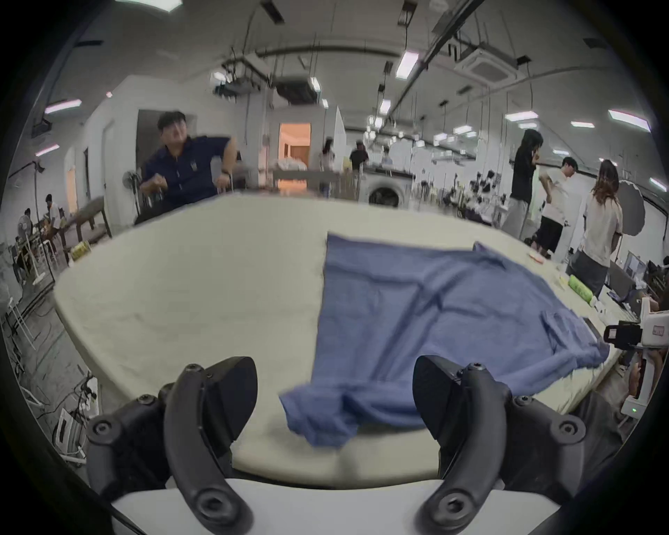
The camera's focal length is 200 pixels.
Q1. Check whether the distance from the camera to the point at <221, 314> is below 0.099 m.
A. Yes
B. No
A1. B.

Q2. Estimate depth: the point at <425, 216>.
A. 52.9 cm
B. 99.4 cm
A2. B.

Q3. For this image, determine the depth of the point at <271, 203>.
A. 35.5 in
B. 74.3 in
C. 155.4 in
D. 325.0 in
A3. A.

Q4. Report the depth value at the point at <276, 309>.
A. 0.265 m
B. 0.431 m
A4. A.

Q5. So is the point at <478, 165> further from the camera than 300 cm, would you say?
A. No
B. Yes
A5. B.

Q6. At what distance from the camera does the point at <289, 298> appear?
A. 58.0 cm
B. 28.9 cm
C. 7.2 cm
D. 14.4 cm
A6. B.

